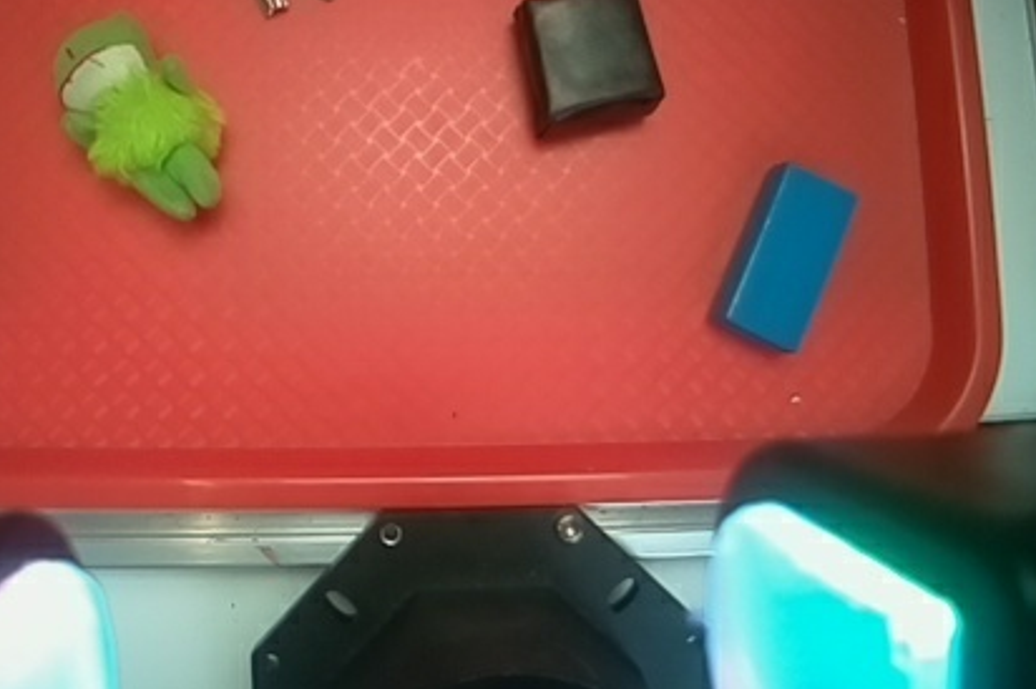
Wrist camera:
<question>What's the actual width across the green animal at column 144, row 124? Give it in cm. Write numbers in words.</question>
<answer>Four centimetres</answer>
<question>Actual length of the green animal at column 144, row 124, please. Give it in cm. Write numbers in words.</question>
<answer>Seven centimetres</answer>
